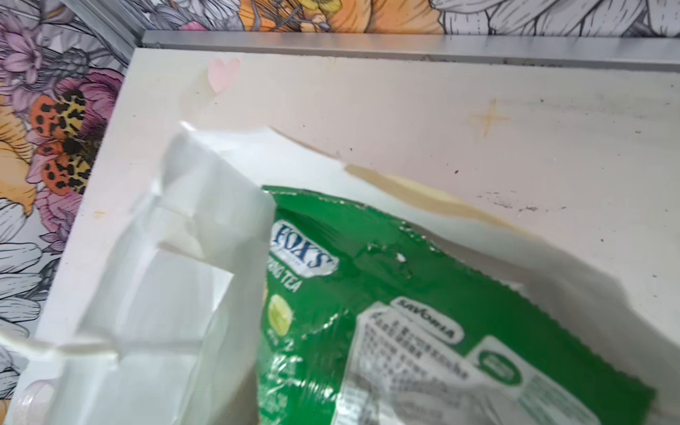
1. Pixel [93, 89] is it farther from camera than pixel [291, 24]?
yes
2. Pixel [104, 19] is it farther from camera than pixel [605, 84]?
yes
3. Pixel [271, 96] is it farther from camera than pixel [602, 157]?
yes
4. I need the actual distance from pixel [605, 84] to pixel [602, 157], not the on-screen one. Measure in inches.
approximately 2.4 inches
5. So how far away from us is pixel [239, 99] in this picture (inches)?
approximately 17.9 inches
